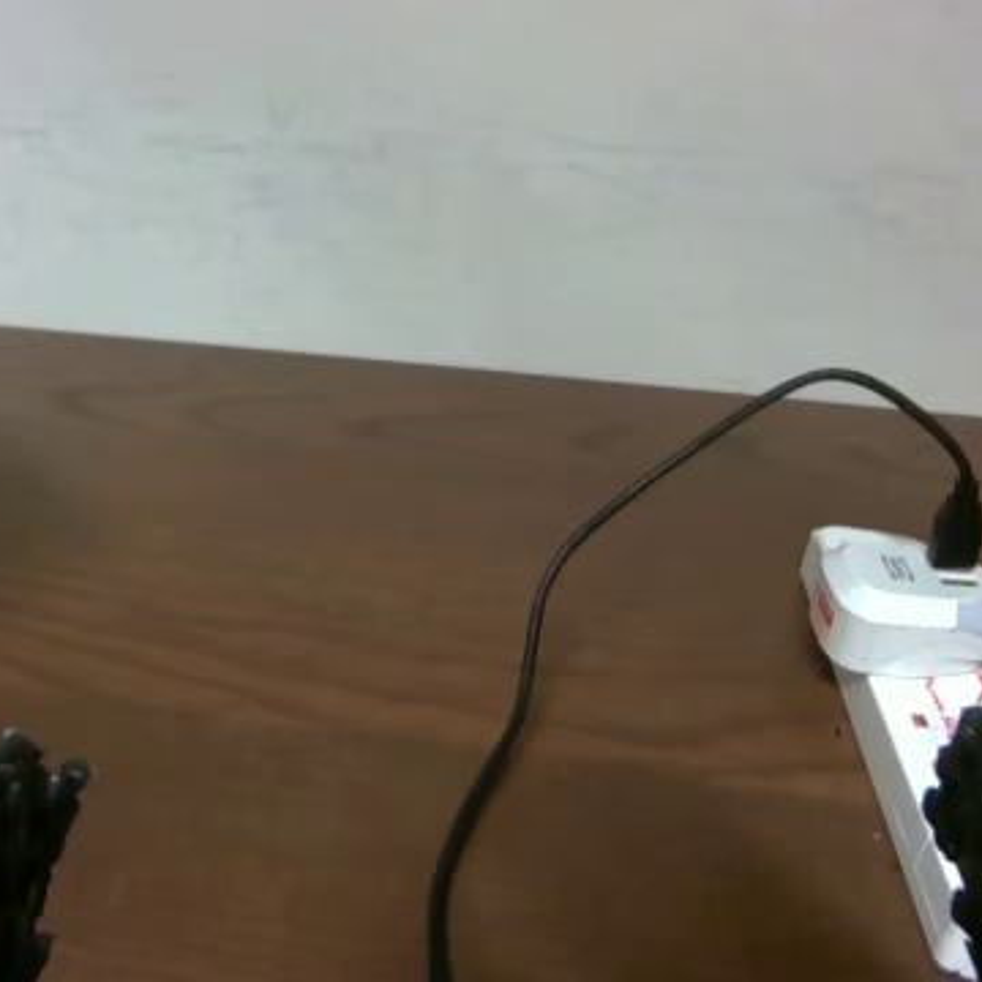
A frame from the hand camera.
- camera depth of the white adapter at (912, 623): 31.4 centimeters
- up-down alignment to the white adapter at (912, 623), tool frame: down 10.3 centimeters
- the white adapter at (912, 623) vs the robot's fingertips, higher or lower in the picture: higher
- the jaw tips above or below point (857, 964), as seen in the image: above
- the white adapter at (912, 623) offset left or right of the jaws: right 15.6 centimeters
